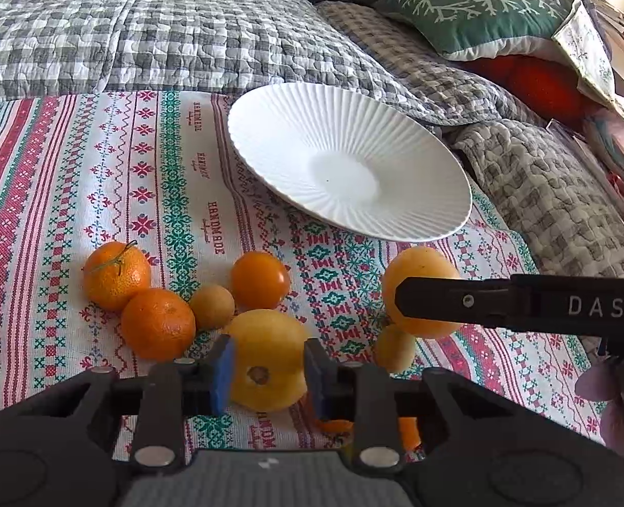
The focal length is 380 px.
What is the distance between the camera and the yellow fruit at (267, 358) in inches? Just the number.
6.0
the depth at the surface at (213, 395) in inches? Just the number.
3.7
Compute the depth of the surface at (316, 237) in camera coordinates. Answer in inches. Just the number.
10.5
Is it the surface at (199, 274) or the surface at (329, 66) that's closer to the camera?
surface at (199, 274)
Checking: how far is the surface at (467, 161) from my camera right now in inches? Just the number.
17.3
Taking depth into account, what's the distance between the yellow fruit at (267, 358) and the surface at (445, 143) in inches? Just the number.
15.7
What's the depth of the surface at (8, 242) in this frame in inches? Just the number.
7.3
